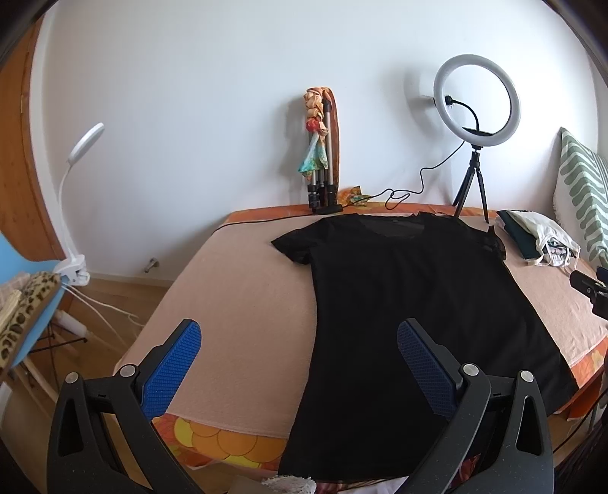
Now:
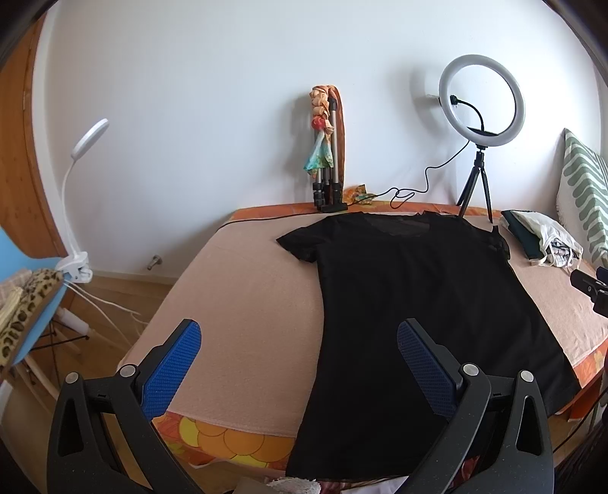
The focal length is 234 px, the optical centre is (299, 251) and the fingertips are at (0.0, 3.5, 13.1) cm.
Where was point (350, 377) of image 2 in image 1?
[342, 380]
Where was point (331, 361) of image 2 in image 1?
[323, 363]
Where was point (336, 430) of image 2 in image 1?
[328, 432]
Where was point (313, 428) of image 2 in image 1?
[304, 430]
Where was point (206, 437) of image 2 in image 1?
[200, 438]
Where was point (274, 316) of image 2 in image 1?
[267, 319]
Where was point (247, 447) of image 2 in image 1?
[240, 447]
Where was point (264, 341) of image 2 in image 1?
[257, 343]
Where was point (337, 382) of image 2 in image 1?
[328, 384]
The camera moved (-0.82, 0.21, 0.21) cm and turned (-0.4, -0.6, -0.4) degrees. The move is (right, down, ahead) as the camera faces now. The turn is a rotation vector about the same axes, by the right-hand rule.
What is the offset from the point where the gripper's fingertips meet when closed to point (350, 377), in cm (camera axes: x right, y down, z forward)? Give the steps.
Match in image 1: (342, 380)
Lens distortion: too large to triangulate
Depth by eye ≈ 23.2 cm
Right of the camera ≈ 5.7 cm
Down from the camera ≈ 14.2 cm
From the fingertips = (right, down, depth) - fingertips = (5.7, 14.2, 23.2) - (0.0, 3.5, 13.1) = (5.7, 10.7, 10.1) cm
Would closing now pinch that exact spot? no
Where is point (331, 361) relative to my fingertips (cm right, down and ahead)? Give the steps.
Match in image 1: (323, 363)
Lens distortion: small
Without the rotation = (323, 363) rotated by (0.4, 0.6, 0.4) degrees = (325, 361)
Parallax in x = 325 - 331 = -6 px, too small to triangulate
Depth by eye ≈ 25.6 cm
Right of the camera ≈ 3.7 cm
Down from the camera ≈ 13.0 cm
From the fingertips = (right, down, depth) - fingertips = (3.7, 13.0, 25.6) - (0.0, 3.5, 13.1) = (3.7, 9.5, 12.5) cm
Would closing now pinch that exact spot? no
